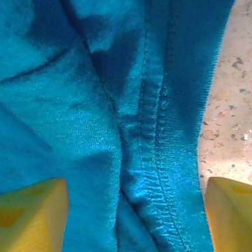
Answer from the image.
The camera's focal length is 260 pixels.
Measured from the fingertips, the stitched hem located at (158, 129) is 2 centimeters away.
